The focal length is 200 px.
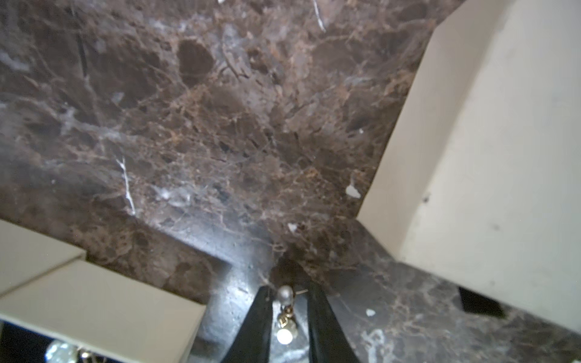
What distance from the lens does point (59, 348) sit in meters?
0.081

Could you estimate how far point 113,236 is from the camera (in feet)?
0.324

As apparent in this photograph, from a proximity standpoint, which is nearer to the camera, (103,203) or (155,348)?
(155,348)

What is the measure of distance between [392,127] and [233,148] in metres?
0.070

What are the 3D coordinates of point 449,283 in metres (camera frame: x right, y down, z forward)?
(0.075, 0.045, 0.096)

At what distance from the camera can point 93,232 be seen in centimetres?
9.9

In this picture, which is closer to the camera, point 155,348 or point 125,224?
point 155,348

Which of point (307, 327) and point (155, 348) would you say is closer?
point (155, 348)

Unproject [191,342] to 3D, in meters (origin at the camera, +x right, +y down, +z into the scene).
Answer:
(-0.044, 0.068, 0.091)

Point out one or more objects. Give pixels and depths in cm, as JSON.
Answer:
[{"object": "pearl drop earring", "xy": [285, 295], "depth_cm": 9.4}]

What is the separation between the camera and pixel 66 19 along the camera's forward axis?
8.6 cm

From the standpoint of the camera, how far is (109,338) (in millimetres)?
73

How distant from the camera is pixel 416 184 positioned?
5.8cm

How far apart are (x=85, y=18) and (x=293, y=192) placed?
112 mm

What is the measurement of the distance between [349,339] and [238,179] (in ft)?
0.301

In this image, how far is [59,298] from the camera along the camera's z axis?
0.078 metres

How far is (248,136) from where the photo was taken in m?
0.090

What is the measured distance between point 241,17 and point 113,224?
0.106 m
